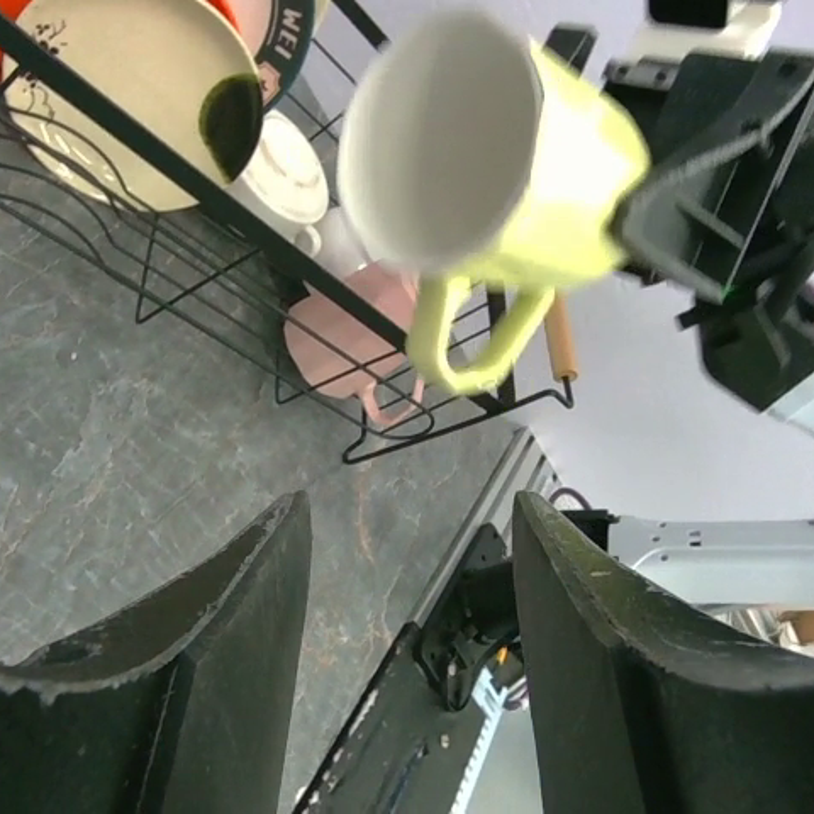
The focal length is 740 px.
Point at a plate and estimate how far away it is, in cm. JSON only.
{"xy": [156, 51], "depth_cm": 44.1}
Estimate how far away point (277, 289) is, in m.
0.616
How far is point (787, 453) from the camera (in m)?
0.816
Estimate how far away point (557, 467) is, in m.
0.941
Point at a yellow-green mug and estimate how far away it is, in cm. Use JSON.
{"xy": [490, 151], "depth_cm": 21.5}
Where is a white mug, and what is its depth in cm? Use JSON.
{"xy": [280, 187], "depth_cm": 54.9}
